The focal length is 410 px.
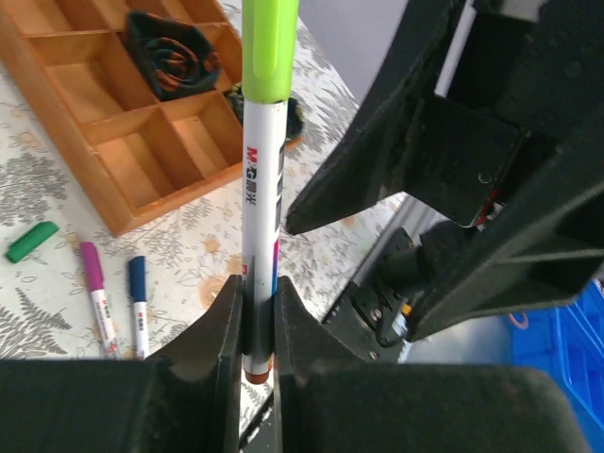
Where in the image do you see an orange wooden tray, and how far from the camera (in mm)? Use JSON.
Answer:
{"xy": [86, 180], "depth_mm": 335}

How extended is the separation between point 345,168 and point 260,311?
7.3 cm

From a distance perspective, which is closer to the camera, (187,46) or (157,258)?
(157,258)

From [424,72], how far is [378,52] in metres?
0.642

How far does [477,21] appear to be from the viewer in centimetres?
17.7

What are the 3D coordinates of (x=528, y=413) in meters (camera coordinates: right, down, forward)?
(0.017, 0.014, 0.033)

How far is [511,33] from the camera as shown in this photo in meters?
0.168

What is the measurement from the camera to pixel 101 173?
1.044 feet

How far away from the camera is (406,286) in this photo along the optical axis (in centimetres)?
57.1

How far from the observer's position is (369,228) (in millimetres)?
632

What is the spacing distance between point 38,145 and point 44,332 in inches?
6.33

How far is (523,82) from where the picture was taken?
0.163 metres

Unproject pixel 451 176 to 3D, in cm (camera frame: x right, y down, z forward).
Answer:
(6.8, -2.3, 19.4)

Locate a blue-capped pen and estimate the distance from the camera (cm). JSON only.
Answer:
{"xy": [139, 300], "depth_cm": 33.6}

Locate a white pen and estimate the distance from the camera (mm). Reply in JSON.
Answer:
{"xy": [262, 189], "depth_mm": 99}

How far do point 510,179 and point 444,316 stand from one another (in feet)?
0.269

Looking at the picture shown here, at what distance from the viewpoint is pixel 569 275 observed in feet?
0.528

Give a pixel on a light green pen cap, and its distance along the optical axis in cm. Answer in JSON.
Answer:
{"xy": [270, 48], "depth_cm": 8.1}

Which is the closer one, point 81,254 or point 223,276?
point 81,254

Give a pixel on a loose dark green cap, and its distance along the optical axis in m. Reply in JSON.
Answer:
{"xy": [32, 241], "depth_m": 0.294}

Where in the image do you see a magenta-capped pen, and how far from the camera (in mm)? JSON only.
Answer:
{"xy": [95, 288], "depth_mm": 314}

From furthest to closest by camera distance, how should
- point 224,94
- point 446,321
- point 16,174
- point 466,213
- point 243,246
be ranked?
1. point 224,94
2. point 16,174
3. point 466,213
4. point 446,321
5. point 243,246

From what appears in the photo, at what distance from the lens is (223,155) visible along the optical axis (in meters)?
0.472
